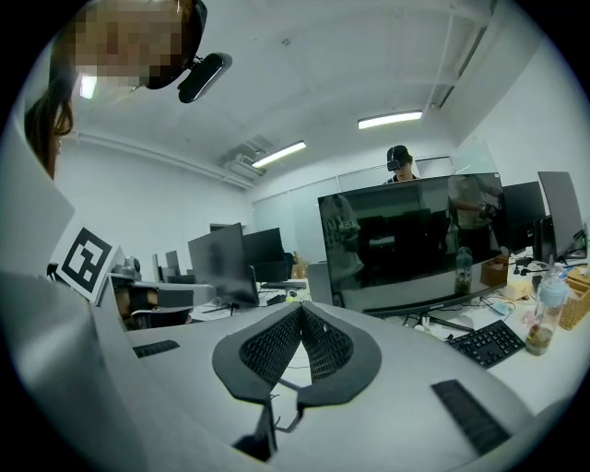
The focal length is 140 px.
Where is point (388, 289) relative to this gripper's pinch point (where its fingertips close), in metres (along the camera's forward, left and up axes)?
(0.219, -0.249, -0.092)

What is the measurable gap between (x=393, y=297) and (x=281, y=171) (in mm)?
3815

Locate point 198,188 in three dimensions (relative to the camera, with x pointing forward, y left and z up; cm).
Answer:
(286.3, 242.2, 113.8)

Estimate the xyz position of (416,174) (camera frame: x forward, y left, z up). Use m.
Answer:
(2.265, -2.452, 1.270)

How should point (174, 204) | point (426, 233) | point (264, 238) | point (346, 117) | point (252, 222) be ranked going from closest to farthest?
point (426, 233) < point (264, 238) < point (174, 204) < point (346, 117) < point (252, 222)

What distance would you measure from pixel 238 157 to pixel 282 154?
3.901 ft

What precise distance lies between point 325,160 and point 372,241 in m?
3.27

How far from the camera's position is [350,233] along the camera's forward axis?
1.172 ft

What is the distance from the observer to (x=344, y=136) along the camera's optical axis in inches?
110.09

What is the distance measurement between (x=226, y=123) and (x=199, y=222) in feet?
7.26

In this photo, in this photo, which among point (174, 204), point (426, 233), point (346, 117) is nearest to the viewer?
point (426, 233)

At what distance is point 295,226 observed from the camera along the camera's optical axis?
342.4 cm

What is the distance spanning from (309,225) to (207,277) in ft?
8.94

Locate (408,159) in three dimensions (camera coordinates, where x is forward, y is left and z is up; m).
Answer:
(0.785, -0.803, 0.558)

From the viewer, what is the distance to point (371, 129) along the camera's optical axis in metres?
2.54

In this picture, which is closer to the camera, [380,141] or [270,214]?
[380,141]

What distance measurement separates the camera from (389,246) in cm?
32.2

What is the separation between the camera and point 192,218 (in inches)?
105.35

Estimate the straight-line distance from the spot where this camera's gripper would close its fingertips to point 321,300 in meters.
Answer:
0.50

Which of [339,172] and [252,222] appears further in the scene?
[252,222]

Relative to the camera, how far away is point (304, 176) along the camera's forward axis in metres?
3.29

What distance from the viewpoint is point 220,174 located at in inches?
117.82

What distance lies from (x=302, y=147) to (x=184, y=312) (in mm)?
2974

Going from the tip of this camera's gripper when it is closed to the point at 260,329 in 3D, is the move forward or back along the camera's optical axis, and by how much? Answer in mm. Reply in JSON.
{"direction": "back", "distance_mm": 41}

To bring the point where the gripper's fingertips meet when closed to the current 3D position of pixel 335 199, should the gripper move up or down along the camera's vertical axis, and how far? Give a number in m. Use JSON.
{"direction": "up", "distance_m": 0.151}

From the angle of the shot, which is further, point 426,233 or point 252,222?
point 252,222

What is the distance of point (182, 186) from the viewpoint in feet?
8.20
